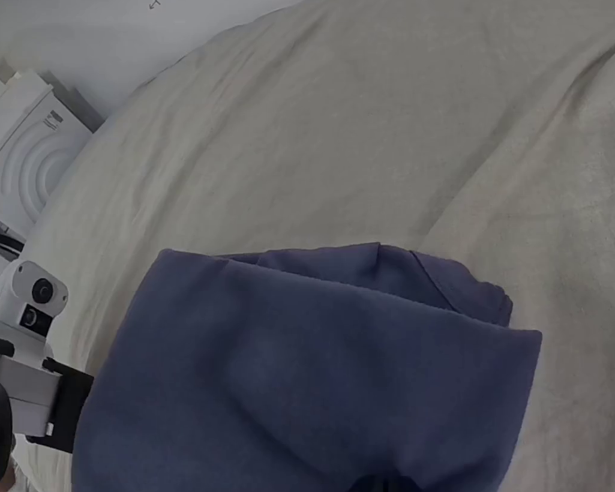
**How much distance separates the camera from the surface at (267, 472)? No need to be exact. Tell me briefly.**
From where the picture was taken, the surface at (267, 472) is about 11 centimetres away.

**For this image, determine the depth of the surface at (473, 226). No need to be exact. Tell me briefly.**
The estimated depth of the surface at (473, 226) from the camera is 14 centimetres.

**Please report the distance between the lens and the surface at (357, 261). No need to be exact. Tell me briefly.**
The surface at (357, 261) sits 15 centimetres from the camera.

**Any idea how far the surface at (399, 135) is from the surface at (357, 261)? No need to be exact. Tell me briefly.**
As the crow flies, the surface at (399, 135) to the surface at (357, 261) is 10 centimetres.

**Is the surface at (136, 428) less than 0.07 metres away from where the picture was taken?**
no

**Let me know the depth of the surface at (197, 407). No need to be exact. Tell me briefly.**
From the lens, the surface at (197, 407) is about 13 centimetres away.

